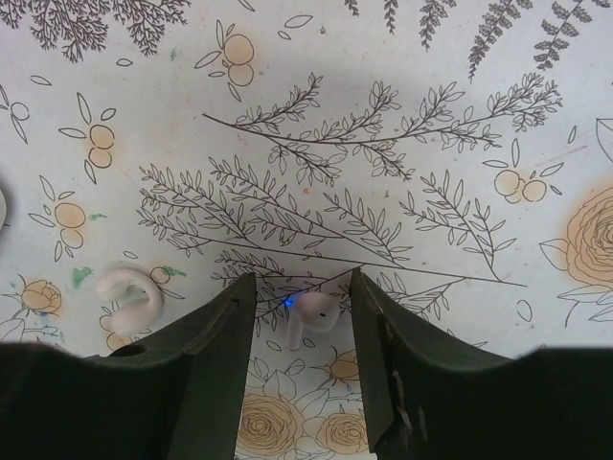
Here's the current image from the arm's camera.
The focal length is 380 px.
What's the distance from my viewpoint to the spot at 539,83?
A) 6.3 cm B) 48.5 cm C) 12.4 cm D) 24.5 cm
C)
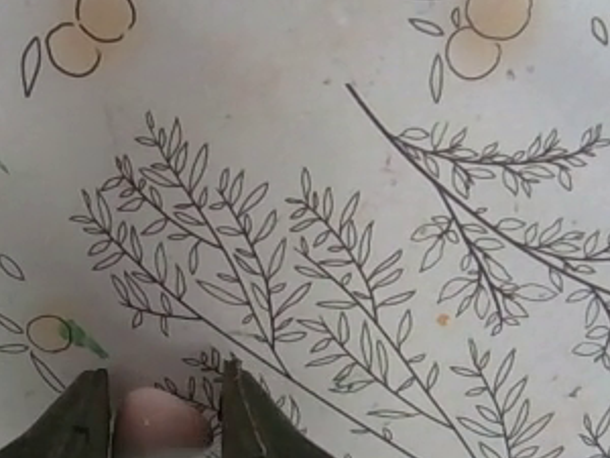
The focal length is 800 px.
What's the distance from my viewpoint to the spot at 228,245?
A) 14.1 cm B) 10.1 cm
A)
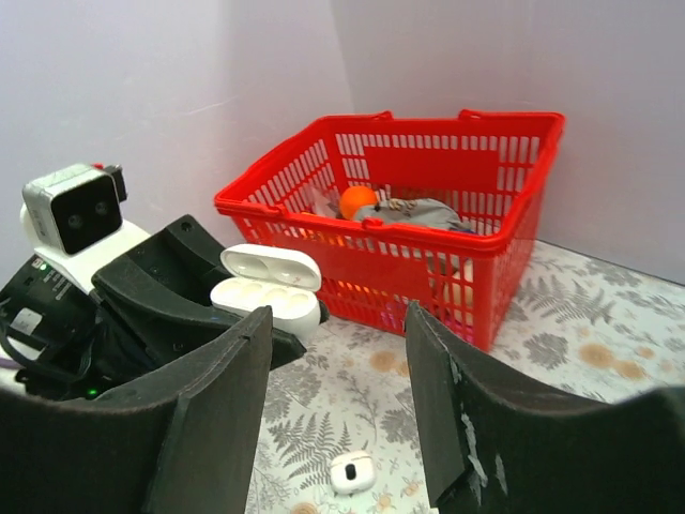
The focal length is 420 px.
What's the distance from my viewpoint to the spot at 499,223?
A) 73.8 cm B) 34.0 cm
A)
